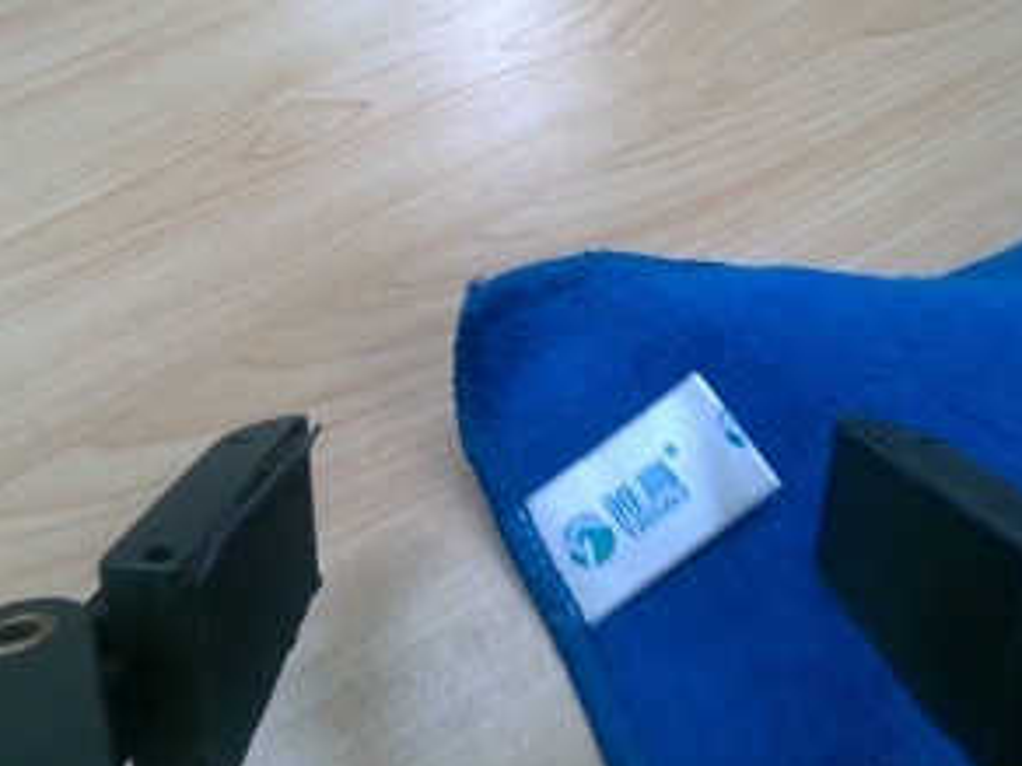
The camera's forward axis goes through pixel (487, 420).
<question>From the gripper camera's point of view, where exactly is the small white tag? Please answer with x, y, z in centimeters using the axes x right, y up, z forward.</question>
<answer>2.9, -1.1, 12.7</answer>
